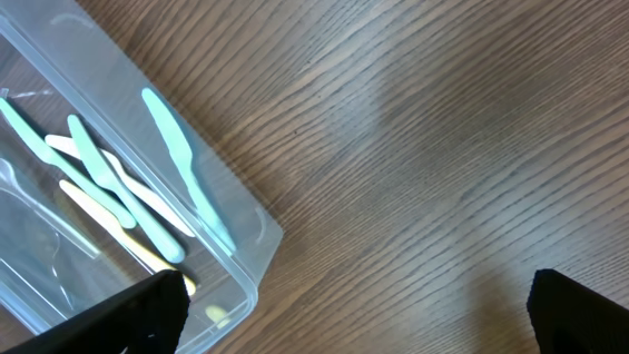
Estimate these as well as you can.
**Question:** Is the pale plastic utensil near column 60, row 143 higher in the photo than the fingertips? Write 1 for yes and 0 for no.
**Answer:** 1.

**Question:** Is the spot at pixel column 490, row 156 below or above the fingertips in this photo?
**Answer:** The spot at pixel column 490, row 156 appears above the fingertips in the photo.

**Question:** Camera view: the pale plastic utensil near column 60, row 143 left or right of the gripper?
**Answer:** Should be left.

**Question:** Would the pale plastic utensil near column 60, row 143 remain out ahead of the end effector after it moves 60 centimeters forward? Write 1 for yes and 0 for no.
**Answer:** 0

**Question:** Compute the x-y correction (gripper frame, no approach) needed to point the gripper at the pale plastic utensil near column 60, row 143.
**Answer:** It's 28.9 centimeters left and 6.6 centimeters down.

